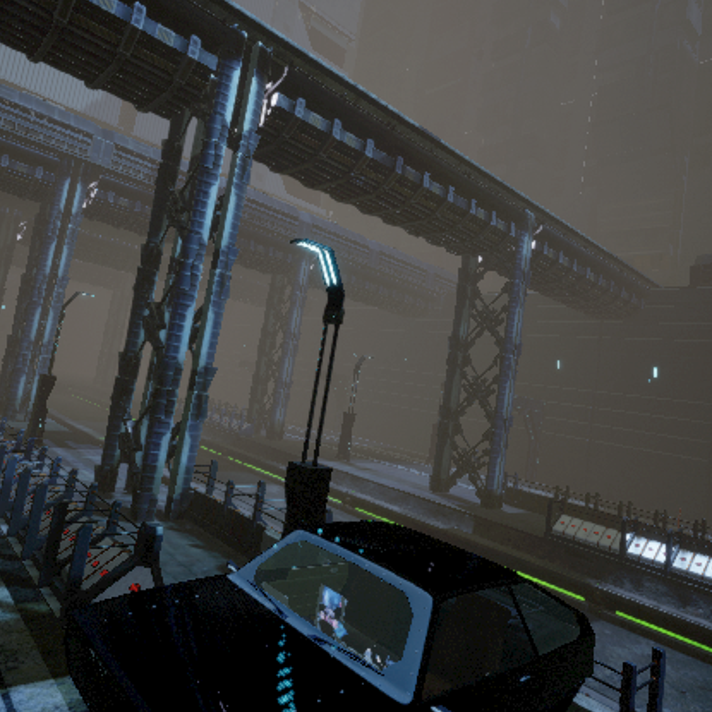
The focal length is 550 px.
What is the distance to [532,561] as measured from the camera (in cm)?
1648

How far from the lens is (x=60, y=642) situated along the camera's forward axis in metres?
6.94

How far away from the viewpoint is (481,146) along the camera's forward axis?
60.7 m

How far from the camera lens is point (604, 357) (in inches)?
1284

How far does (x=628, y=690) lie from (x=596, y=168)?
5295 cm

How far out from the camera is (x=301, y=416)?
52.2 metres

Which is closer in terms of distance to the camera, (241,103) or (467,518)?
(241,103)

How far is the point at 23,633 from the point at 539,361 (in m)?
32.8

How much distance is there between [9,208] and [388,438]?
1244 inches

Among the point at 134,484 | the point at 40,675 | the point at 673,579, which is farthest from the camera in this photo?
the point at 673,579

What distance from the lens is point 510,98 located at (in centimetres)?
5426

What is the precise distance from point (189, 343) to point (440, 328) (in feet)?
96.2

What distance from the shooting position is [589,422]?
107ft

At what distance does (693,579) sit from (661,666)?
421 inches

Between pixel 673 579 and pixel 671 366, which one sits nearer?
pixel 673 579

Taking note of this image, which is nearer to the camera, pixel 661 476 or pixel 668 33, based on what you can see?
pixel 661 476

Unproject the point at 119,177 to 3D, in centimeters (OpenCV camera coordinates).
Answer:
(-1150, -868, 2573)

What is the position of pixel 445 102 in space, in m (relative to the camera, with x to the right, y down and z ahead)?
(10.61, -30.56, 64.62)

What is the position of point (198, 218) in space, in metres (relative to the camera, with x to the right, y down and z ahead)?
(-3.77, -3.29, 12.76)

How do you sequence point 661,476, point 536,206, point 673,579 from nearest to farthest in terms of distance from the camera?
point 673,579
point 536,206
point 661,476

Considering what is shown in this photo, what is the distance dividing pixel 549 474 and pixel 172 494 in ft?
87.6

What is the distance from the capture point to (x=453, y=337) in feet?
78.6

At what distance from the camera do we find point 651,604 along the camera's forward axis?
46.9ft
